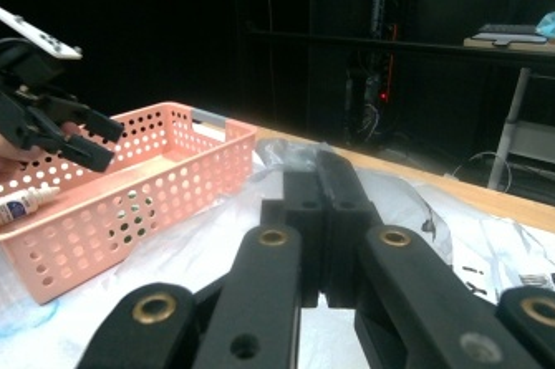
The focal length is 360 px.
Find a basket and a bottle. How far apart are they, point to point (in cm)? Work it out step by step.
Basket: pixel (178, 166), depth ≈ 37.4 cm
Bottle: pixel (10, 207), depth ≈ 41.8 cm
Offset across the image ≈ 21.5 cm
Depth offset = 41.8 - 37.4 = 4.4 cm
Straight-line distance = sqrt(offset across the image^2 + depth offset^2) = sqrt(21.5^2 + 4.4^2) = 21.9 cm
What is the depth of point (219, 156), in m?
0.41
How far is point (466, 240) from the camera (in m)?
0.35
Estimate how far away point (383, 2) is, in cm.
194.3
